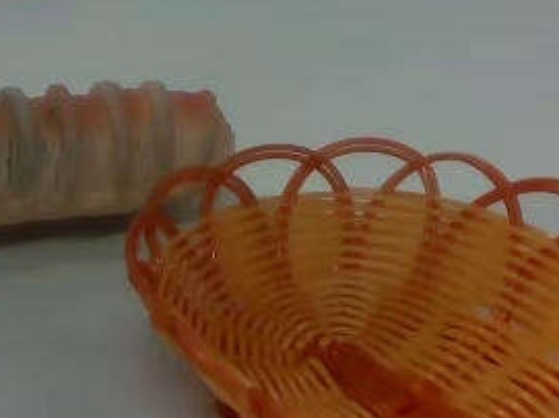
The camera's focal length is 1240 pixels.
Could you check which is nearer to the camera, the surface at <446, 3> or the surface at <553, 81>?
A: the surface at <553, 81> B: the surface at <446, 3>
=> A
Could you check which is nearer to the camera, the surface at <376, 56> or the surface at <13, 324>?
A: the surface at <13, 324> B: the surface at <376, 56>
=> A
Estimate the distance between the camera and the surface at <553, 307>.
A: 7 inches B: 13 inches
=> B
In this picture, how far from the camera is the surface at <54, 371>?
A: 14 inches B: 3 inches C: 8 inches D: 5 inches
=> A
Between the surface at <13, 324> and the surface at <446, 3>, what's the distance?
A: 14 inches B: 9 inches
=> A
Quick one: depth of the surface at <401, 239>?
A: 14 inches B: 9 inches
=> A
